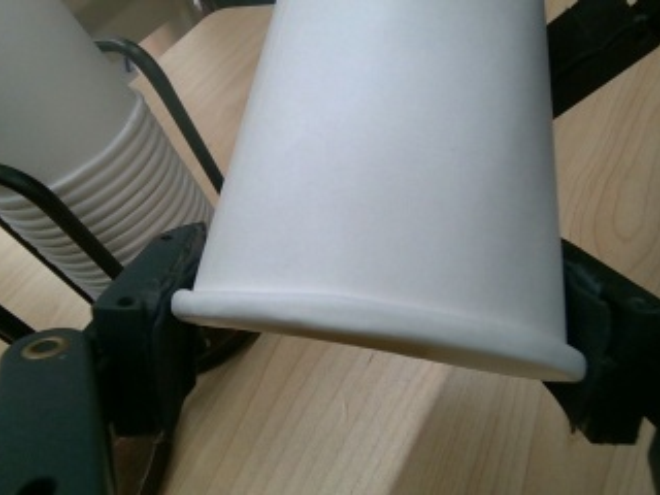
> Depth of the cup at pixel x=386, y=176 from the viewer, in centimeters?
6.5 cm
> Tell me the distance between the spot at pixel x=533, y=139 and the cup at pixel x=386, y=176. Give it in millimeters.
27 mm
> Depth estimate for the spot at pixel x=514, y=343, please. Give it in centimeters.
6.1 cm
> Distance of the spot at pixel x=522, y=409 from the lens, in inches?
6.7 in
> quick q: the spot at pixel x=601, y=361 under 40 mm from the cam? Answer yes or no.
no
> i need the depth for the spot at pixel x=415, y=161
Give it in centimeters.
6.6 cm
